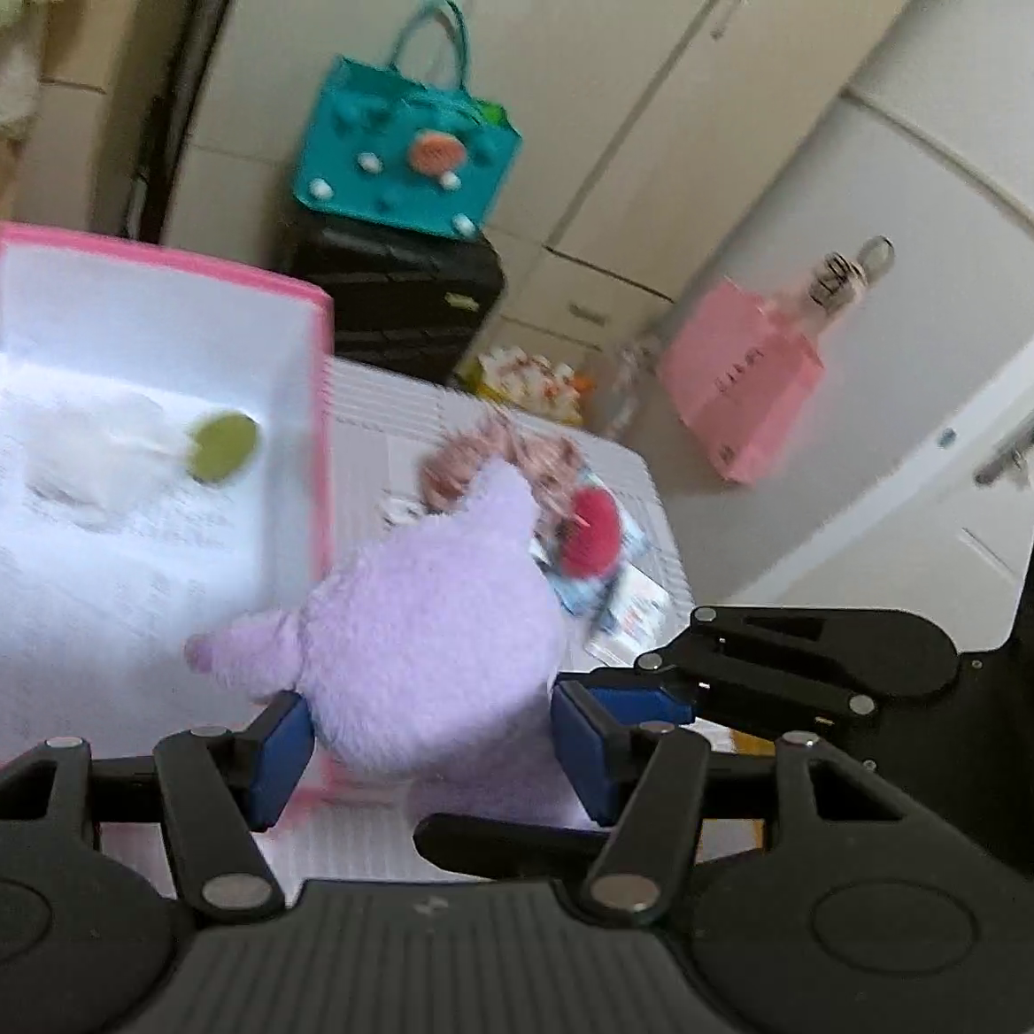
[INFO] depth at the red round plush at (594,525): 43.4 cm
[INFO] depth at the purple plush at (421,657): 14.1 cm
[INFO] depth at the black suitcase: 94.6 cm
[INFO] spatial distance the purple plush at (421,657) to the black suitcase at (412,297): 89.9 cm
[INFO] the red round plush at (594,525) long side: 6.3 cm
